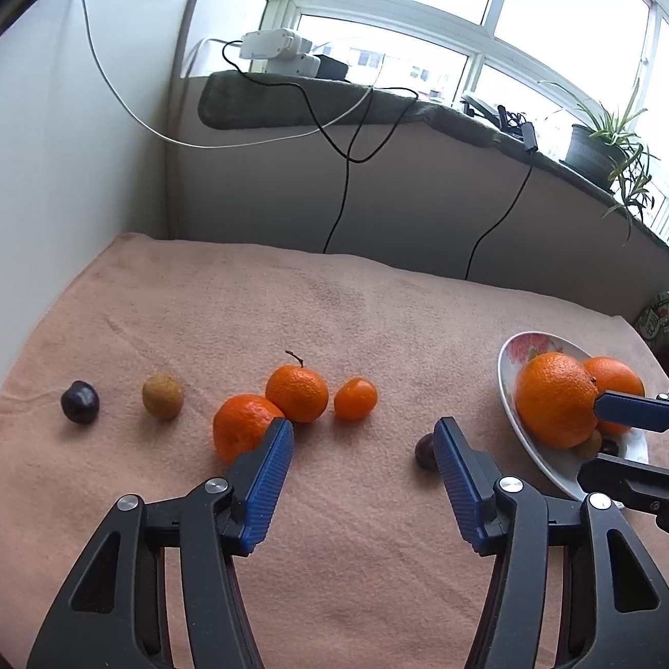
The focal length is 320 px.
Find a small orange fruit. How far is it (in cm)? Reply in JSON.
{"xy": [357, 398], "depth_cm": 19.0}
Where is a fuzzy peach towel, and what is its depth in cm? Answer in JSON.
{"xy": [363, 575], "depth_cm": 12.6}
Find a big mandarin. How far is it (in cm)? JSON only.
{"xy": [554, 395], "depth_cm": 17.7}
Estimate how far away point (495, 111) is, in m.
0.543
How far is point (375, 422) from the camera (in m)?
0.200
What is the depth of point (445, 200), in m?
0.428
